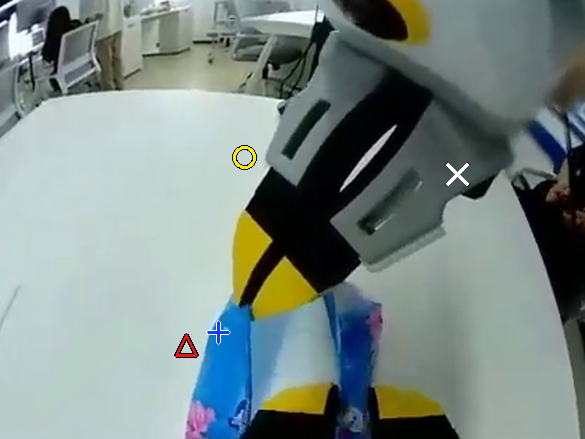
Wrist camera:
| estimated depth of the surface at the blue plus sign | 13.5 cm |
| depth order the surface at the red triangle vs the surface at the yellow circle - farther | The surface at the yellow circle |
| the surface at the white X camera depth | 7.6 cm |
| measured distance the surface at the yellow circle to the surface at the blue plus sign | 25.2 cm |
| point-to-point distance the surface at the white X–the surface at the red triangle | 19.4 cm |
